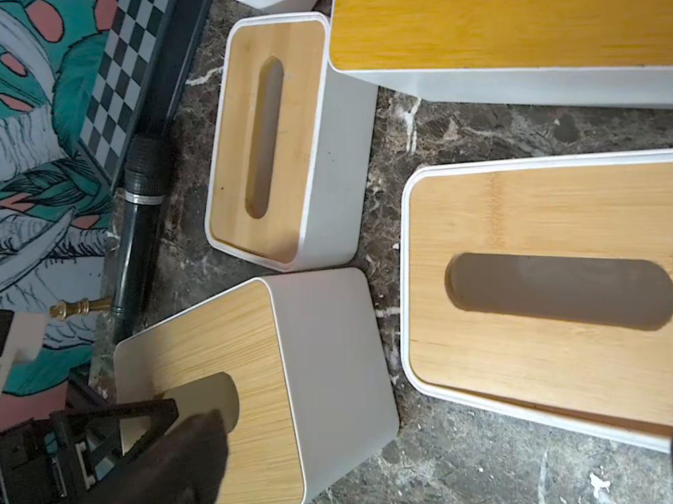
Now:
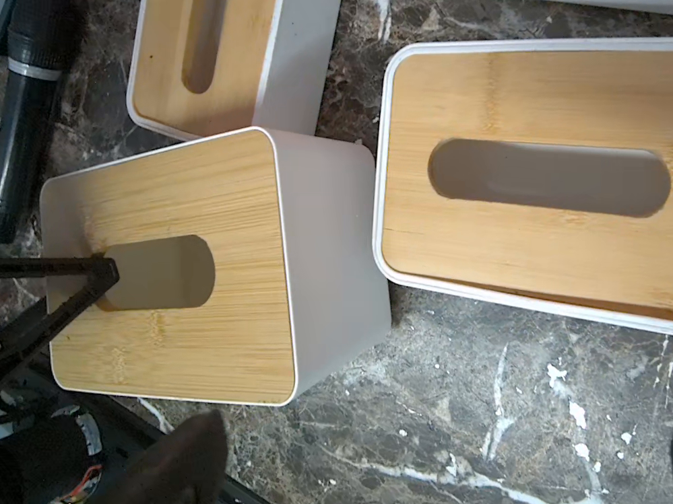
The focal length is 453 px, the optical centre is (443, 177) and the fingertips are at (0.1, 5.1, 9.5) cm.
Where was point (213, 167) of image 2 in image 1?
[231, 314]
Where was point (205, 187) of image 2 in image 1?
[227, 331]
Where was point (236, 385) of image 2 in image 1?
[263, 496]
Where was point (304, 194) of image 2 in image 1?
[303, 326]
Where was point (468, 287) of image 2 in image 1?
[492, 401]
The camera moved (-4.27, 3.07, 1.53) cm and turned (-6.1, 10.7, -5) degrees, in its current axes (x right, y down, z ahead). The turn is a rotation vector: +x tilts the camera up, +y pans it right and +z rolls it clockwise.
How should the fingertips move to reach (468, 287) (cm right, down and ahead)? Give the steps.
Same point in image 1: (492, 401)
Lens distortion: small
Without the rotation = (492, 401) rotated by (6.1, -10.7, 5) degrees = (390, 344)
Disparity in x = 390 − 468 = -78 px
Pixels from centre = 390 − 443 = -53 px
Depth = (focal length × move right − pixels from centre × move ahead) / disparity = (453 × (-4.27) − (-53) × 1.53) / (-78) = (-1934.31 − (-81.09)) / (-78) = -1853.22 / (-78) = 23.8 cm
Right of the camera ≈ 1.3 cm
Down from the camera ≈ 5.4 cm
Offset = (right, down, depth) − fingertips = (1.3, 5.4, 23.8) − (0.1, 5.1, 9.5) = (1.2, 0.3, 14.3) cm
Would closing now pinch that exact spot? no
